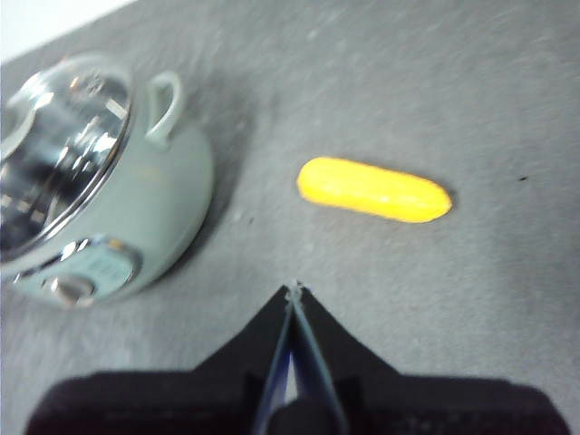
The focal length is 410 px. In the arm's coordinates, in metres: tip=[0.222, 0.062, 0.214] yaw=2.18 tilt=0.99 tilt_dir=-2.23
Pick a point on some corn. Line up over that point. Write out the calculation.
Corn: at (373, 190)
Going straight down, the gripper lands at: (413, 391)
Error right in the picture ≈ -0.003 m
Error up in the picture ≈ 0.147 m
Picture right, in the arm's axes = (cos(yaw), sin(yaw)) = (cos(2.18), sin(2.18)) = (-0.572, 0.820)
Picture up, in the arm's axes = (-sin(yaw), cos(yaw)) = (-0.820, -0.572)
Move = error right · picture right + error up · picture up = -0.003 · (-0.572, 0.820) + 0.147 · (-0.820, -0.572) = (-0.119, -0.087) m
Goal = tip + move = (0.222, 0.062) + (-0.119, -0.087) = (0.103, -0.025) m
Distance to move = √((-0.119)² + (-0.087)²) = 0.147 m
Lined up to begin with (within 0.02 m)? 0.147 ≥ 0.02, so no
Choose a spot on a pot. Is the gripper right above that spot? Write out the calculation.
Pot: at (144, 217)
Going straight down, the gripper lands at: (413, 391)
Error right in the picture ≈ -0.198 m
Error up in the picture ≈ 0.141 m
Picture right, in the arm's axes = (cos(yaw), sin(yaw)) = (cos(2.18), sin(2.18)) = (-0.572, 0.820)
Picture up, in the arm's axes = (-sin(yaw), cos(yaw)) = (-0.820, -0.572)
Move = error right · picture right + error up · picture up = -0.198 · (-0.572, 0.820) + 0.141 · (-0.820, -0.572) = (-0.002, -0.243) m
Goal = tip + move = (0.222, 0.062) + (-0.002, -0.243) = (0.220, -0.181) m
Distance to move = √((-0.002)² + (-0.243)²) = 0.243 m
Lined up (within 0.02 m)? 0.243 ≥ 0.02, so no
